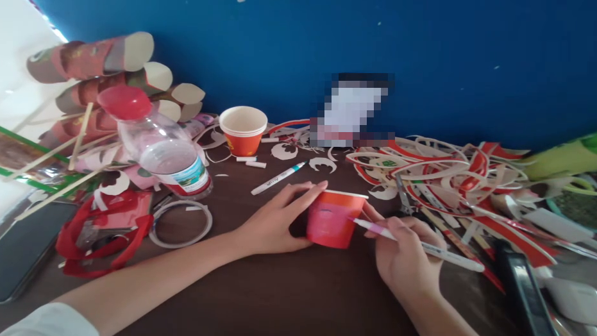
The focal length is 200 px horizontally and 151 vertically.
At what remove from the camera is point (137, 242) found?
200 millimetres

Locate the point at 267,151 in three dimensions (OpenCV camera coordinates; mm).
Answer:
(-60, -42, 387)

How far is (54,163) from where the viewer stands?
0.766ft

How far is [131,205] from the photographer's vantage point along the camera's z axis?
10.69 inches

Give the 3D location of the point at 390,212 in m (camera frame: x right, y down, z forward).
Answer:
(0.138, 0.093, 0.359)

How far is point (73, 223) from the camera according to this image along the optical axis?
0.214 metres

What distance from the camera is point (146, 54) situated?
0.237 meters

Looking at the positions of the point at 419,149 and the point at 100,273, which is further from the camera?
the point at 419,149

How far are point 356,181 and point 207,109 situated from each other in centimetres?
32.8

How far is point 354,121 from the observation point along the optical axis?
389 millimetres

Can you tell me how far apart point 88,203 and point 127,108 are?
9.83 inches

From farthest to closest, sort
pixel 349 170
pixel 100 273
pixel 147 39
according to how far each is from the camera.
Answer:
pixel 349 170, pixel 147 39, pixel 100 273

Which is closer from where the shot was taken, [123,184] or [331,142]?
[123,184]

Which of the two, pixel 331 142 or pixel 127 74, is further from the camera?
pixel 331 142

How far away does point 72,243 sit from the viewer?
20.8cm

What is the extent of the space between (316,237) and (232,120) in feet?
0.831

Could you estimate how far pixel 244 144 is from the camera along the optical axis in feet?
1.080

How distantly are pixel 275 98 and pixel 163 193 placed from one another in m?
0.301

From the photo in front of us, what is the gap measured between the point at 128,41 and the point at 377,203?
1.500ft

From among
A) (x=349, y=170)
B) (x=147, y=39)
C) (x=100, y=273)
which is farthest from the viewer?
(x=349, y=170)

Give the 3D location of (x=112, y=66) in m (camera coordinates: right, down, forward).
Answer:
(-0.216, -0.160, 0.199)

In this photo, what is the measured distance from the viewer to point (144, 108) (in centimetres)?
13.3

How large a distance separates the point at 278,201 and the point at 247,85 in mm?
280
